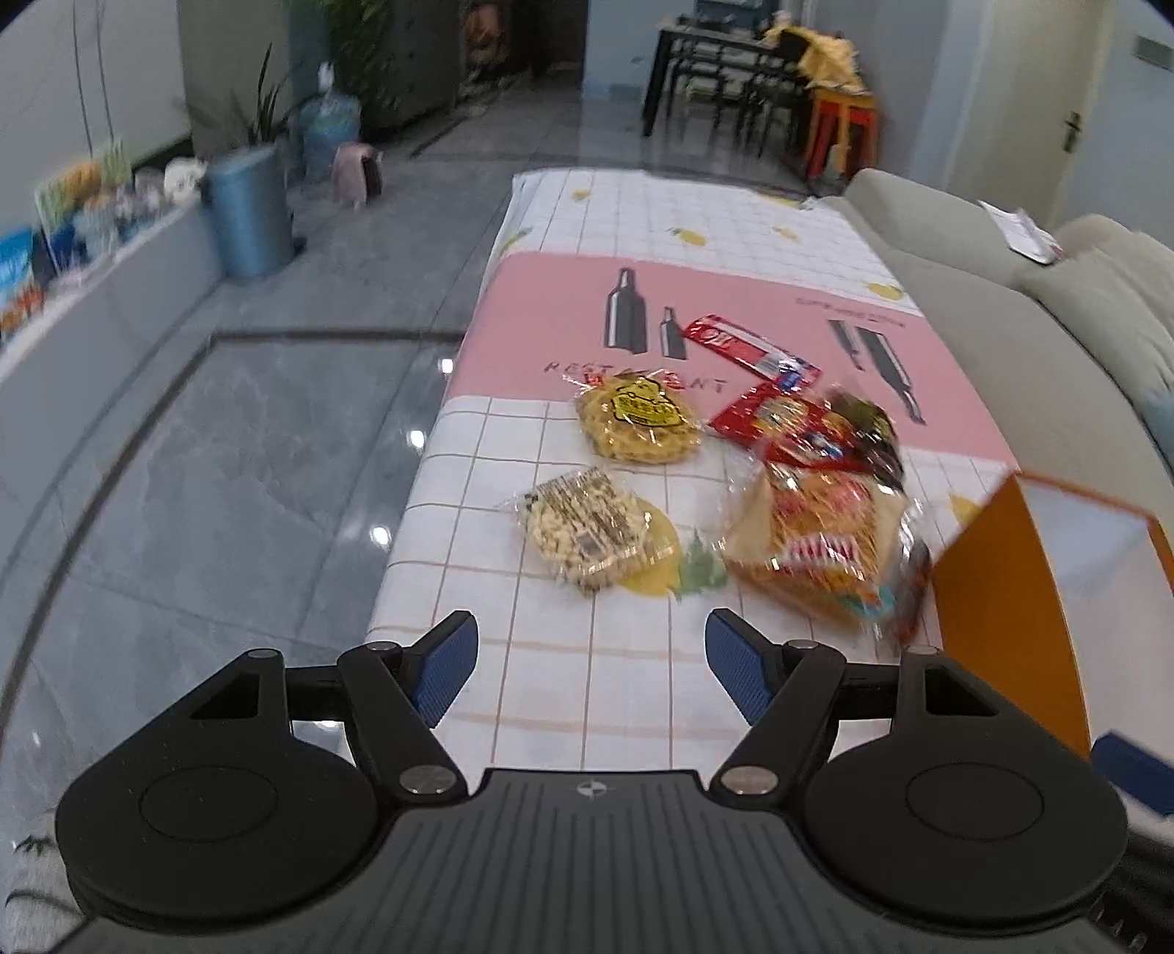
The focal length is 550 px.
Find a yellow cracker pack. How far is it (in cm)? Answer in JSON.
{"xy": [637, 428], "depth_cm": 39.4}
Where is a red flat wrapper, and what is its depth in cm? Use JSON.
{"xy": [750, 353], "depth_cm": 50.5}
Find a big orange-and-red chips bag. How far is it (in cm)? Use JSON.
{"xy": [819, 541], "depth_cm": 29.6}
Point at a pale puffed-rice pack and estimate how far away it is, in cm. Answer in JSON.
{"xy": [588, 530], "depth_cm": 33.9}
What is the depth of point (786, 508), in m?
0.32
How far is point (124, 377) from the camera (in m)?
1.01
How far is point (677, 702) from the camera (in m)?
0.29
